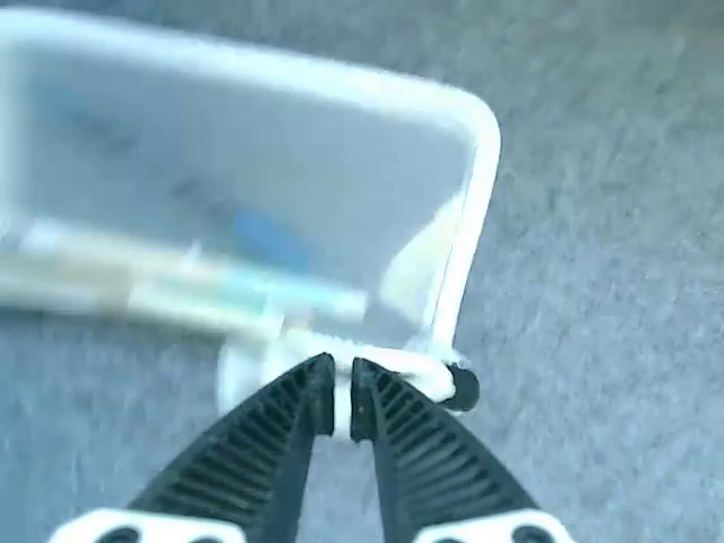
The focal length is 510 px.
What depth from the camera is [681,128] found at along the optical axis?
280 millimetres

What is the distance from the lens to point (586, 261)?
270 mm

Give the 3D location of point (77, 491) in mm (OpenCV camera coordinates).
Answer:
(-137, 100, 233)

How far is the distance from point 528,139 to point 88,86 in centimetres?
21.8

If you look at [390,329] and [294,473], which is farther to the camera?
[390,329]

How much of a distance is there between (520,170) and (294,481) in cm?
21.4

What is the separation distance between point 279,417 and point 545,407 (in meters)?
0.195

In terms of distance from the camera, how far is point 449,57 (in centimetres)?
26.6

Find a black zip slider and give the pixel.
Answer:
(464, 388)

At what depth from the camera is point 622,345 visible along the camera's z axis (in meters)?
0.270

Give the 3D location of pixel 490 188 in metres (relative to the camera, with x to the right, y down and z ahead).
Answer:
(0.059, -0.043, 0.263)

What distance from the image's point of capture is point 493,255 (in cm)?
26.4

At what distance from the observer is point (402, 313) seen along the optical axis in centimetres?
25.8

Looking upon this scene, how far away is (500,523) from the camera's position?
0.250 ft

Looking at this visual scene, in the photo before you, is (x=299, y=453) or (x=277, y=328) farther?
(x=277, y=328)

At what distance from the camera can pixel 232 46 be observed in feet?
0.824

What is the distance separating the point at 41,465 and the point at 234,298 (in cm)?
11.4

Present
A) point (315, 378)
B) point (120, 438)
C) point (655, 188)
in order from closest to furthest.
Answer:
point (315, 378), point (120, 438), point (655, 188)
